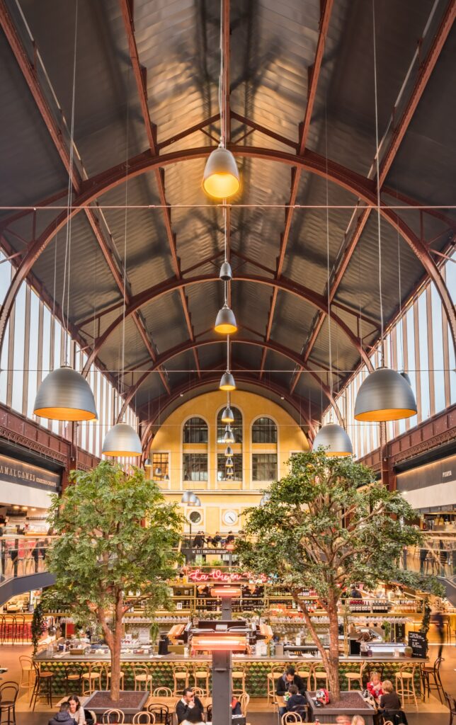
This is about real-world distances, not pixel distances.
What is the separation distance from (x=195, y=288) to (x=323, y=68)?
1314 centimetres

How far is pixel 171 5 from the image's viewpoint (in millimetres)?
10305

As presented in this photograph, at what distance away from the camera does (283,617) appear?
49.8 ft

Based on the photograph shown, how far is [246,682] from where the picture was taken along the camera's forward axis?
43.0 feet

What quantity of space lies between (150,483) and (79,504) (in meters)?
1.01

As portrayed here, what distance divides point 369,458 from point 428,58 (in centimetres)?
1613

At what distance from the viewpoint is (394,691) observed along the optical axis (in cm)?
1035

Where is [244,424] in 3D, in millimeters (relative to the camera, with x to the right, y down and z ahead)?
(889, 3311, 36250)

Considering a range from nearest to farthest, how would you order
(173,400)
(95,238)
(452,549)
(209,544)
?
(452,549), (95,238), (209,544), (173,400)

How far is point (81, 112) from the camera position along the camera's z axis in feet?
37.6

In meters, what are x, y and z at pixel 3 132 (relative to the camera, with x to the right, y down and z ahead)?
(-3.54, -3.63, 10.71)

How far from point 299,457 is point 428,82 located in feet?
18.9

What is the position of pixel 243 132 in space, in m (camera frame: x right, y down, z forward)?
(0.33, -5.07, 14.91)

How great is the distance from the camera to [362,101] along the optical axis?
36.9 feet

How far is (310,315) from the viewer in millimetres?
23516

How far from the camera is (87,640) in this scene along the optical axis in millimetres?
14367

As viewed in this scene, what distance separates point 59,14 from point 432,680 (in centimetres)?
1394

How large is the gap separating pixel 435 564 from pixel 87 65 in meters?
10.6

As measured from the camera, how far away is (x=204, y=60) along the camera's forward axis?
1221 centimetres

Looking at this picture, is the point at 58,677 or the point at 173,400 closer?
the point at 58,677

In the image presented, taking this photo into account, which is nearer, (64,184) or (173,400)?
(64,184)

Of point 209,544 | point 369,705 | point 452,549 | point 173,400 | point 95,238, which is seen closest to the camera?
point 369,705
